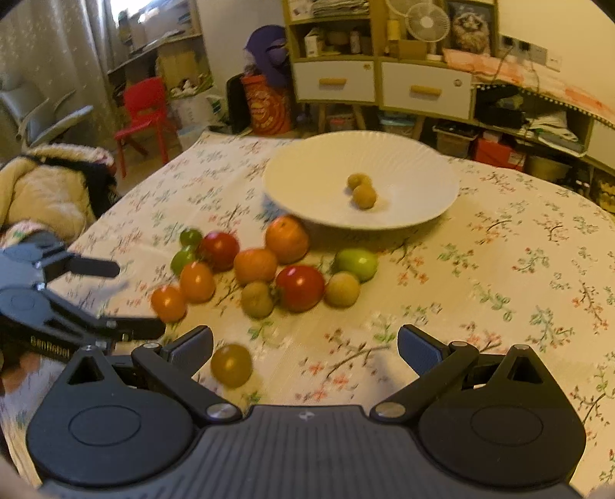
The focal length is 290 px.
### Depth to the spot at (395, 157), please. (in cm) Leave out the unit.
33.5

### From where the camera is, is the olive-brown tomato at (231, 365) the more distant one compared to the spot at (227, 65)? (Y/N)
N

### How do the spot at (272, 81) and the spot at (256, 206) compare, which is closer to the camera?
spot at (256, 206)

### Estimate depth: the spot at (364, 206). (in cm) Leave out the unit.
29.2

